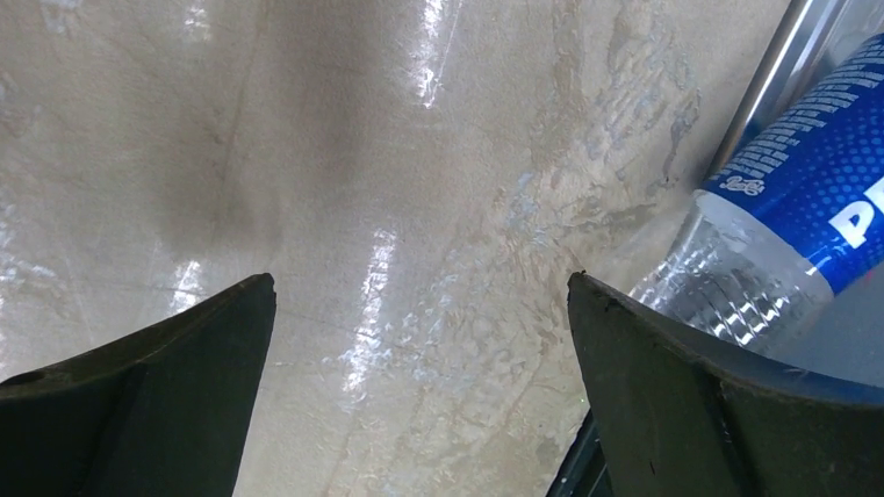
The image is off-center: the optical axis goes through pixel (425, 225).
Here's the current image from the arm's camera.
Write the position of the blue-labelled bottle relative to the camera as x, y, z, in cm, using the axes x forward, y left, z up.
(16.1, -12.0, 0.1)
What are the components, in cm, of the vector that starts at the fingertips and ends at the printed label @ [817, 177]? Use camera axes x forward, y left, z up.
(1.2, -12.8, 4.2)
